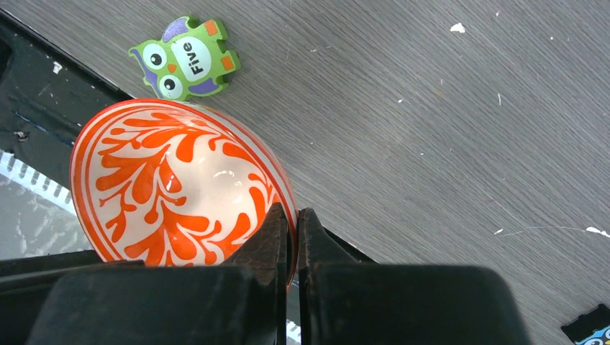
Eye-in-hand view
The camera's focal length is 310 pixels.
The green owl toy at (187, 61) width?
0.065m
